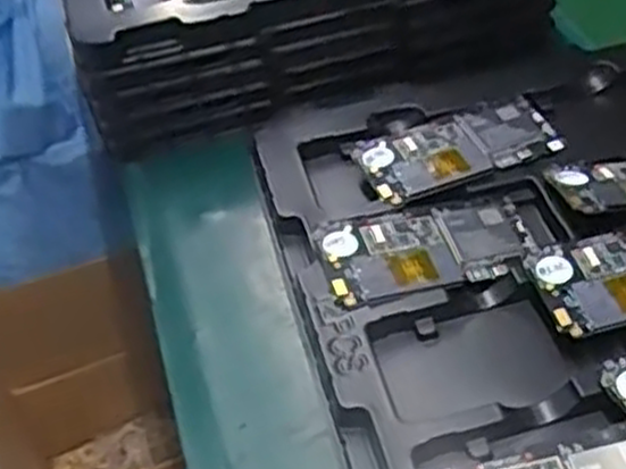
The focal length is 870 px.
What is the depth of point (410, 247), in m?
0.502
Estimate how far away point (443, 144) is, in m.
0.560
